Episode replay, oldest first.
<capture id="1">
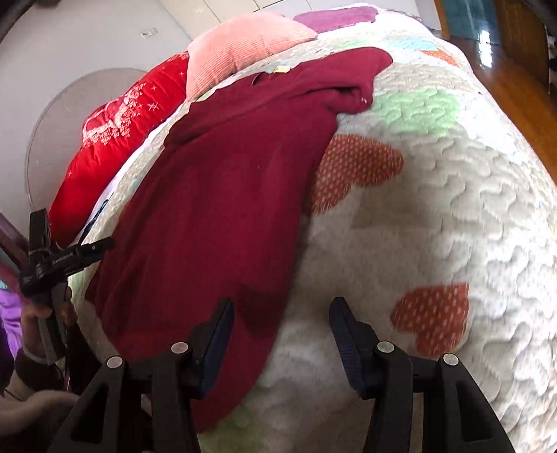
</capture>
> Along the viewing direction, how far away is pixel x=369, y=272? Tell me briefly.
About 122 mm from the camera.
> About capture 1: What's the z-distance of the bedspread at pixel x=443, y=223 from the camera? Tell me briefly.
Close to 114 mm.
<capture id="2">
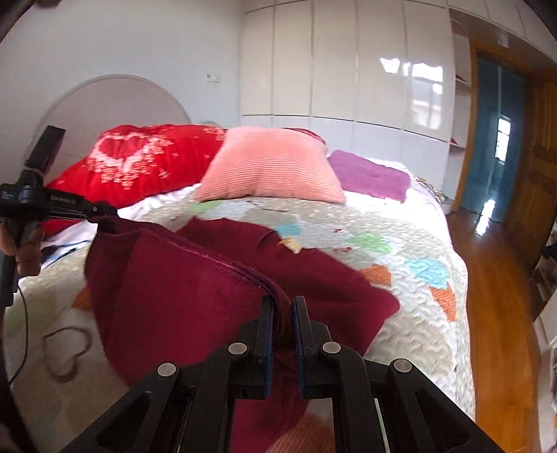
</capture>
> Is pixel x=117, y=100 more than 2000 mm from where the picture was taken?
No
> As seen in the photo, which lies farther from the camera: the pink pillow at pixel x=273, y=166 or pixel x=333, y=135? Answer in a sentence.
I'd go with pixel x=333, y=135.
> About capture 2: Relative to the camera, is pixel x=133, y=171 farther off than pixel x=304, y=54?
No
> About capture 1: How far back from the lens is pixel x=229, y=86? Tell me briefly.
About 441 mm from the camera.
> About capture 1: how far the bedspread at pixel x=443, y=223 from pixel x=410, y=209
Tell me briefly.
Best guess: 24 mm.
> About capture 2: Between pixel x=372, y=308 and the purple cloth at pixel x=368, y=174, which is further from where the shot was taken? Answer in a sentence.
The purple cloth at pixel x=368, y=174 is more distant.
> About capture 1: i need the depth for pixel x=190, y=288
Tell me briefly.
166 mm from the camera.
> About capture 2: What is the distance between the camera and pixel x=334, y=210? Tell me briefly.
About 589 mm.
